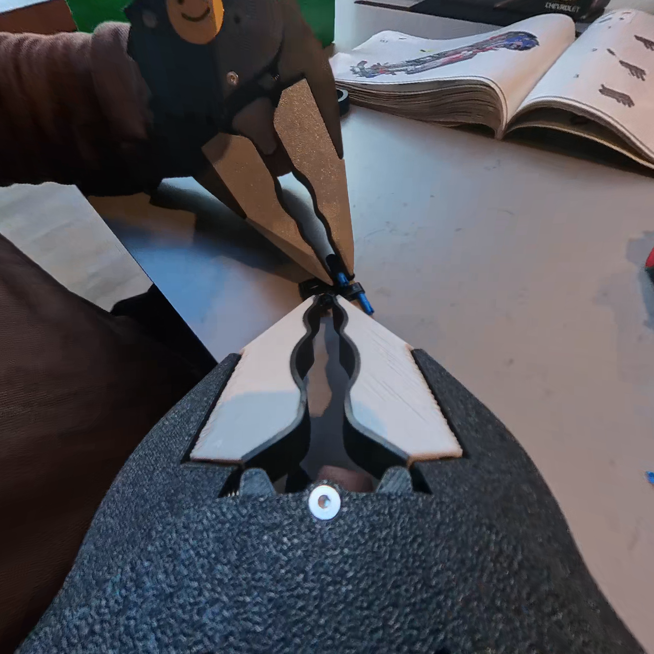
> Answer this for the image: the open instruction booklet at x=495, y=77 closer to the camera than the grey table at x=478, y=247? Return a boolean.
false
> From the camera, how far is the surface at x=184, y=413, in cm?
It's about 7.3 centimetres away.
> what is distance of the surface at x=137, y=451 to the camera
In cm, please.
About 6.5 centimetres.
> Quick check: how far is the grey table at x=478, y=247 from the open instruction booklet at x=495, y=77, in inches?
6.7 inches or so.
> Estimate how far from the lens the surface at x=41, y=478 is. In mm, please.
Somewhere near 128 millimetres.
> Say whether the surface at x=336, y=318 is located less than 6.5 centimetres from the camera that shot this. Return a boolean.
false
